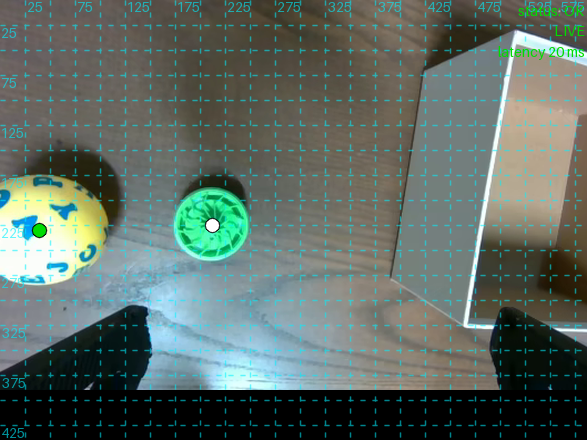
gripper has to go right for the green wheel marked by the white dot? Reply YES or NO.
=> NO
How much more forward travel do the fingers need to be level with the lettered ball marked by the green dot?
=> Around 9.2 cm
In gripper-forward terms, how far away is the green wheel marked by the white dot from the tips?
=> Around 14.7 cm
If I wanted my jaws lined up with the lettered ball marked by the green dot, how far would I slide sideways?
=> Left 14.6 cm
